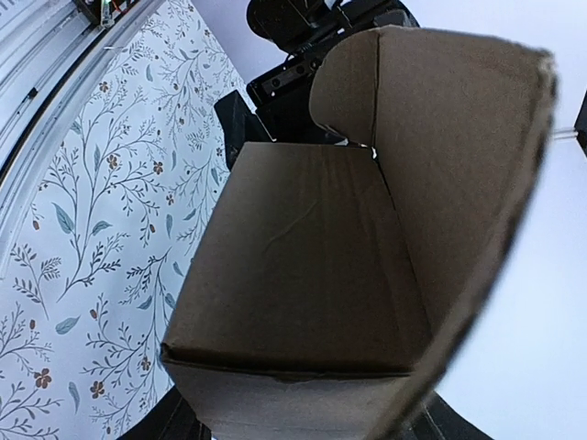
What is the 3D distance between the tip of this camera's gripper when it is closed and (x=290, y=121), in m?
0.174

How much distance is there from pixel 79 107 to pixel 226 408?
1.111 ft

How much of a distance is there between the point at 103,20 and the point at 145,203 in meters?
0.238

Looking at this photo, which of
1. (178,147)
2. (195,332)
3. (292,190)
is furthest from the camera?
(178,147)

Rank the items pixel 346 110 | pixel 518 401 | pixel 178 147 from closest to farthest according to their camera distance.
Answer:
pixel 346 110 < pixel 178 147 < pixel 518 401

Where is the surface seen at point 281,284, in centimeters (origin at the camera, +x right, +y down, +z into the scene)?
(-0.3, 1.4, 6.6)

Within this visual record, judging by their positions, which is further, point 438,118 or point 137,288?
point 137,288

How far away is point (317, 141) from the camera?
8.27 inches

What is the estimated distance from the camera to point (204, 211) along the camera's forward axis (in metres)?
0.470

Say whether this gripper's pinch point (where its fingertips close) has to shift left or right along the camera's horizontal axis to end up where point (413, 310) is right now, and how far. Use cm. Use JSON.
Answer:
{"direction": "right", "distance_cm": 2.3}

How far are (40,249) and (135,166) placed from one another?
16.1cm

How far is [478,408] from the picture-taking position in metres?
0.542

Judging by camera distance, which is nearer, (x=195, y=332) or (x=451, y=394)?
(x=195, y=332)

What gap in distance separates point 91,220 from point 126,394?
19.0 centimetres

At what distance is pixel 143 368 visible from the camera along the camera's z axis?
302 mm

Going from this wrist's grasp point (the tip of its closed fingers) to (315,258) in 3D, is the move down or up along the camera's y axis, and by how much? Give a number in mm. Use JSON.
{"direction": "up", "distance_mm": 43}

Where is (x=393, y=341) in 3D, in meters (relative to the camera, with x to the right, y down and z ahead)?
(0.019, 0.023, 0.054)

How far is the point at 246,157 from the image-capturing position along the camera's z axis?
0.114 meters

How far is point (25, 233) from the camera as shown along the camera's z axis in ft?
0.661

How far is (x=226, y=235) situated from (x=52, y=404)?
278 mm

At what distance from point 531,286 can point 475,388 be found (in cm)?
28.5

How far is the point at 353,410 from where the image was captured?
57 millimetres

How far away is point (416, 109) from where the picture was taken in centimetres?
7.5

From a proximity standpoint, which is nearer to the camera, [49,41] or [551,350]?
[49,41]

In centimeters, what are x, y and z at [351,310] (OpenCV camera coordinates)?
(1.1, 1.8, 6.0)

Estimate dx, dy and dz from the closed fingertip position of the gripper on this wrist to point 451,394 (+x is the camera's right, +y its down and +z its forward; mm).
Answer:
(364, 358, 493)

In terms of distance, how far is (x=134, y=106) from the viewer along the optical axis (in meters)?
0.346
